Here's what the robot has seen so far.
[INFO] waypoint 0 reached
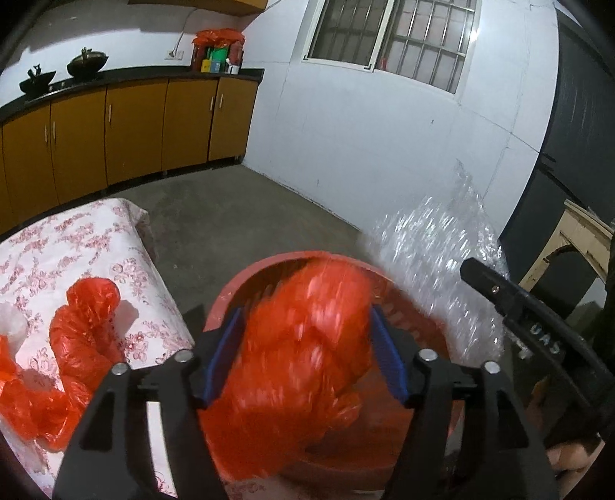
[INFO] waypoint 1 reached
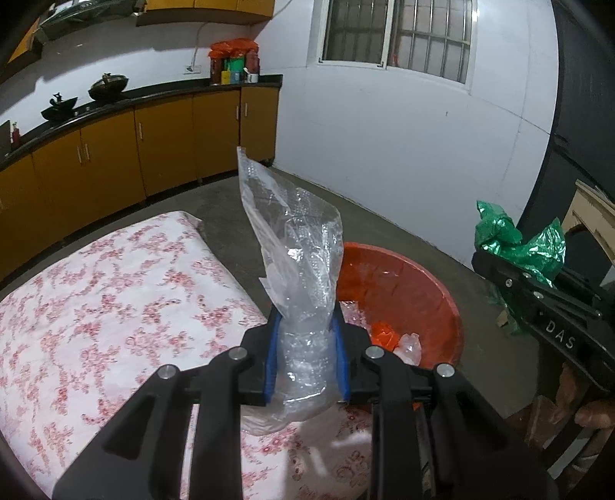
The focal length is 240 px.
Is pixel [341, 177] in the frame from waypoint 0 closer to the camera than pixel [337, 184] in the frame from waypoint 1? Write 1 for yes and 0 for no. 1
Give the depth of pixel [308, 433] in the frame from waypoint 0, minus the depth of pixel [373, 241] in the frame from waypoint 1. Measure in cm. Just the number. -118.5
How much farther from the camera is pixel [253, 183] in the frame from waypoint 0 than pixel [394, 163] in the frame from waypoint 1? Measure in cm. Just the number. 36.1
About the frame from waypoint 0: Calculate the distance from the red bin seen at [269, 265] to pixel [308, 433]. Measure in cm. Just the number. 19.2
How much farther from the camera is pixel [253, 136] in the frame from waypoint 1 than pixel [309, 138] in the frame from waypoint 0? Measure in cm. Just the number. 28.4
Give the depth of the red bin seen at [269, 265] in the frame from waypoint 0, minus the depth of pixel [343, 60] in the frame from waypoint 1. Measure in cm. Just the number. -106.5
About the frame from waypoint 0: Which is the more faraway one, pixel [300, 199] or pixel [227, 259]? pixel [300, 199]
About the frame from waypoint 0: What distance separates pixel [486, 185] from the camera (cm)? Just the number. 86.8
